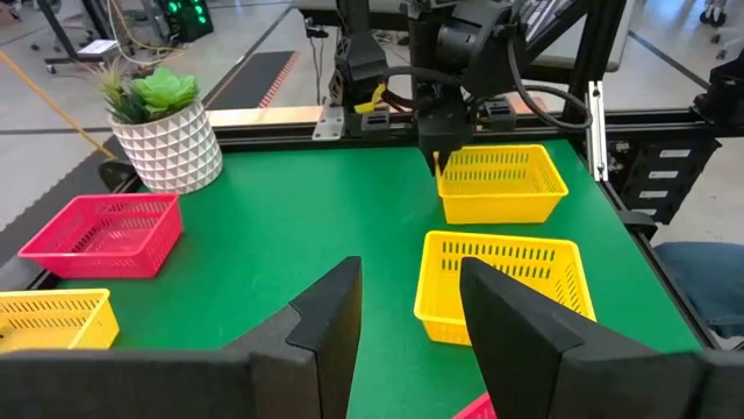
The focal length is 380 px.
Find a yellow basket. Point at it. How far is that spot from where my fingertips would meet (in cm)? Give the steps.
Where the fingertips would meet: at (410, 278), depth ≈ 11.0 cm
Yellow basket: at (500, 184), depth ≈ 55.1 cm
Forward = object depth − fingertip depth = 55.1 − 11.0 = 44.1 cm
Right of the fingertips ≈ 17.3 cm
Down from the fingertips ≈ -6.1 cm
Distance = √(forward² + right² + down²) = √(44.1² + 17.3² + (-6.1)²) = 47.8 cm
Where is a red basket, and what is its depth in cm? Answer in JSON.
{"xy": [109, 238], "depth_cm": 51.5}
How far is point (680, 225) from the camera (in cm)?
162.6
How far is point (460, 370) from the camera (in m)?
0.347
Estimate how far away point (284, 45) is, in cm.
378.6
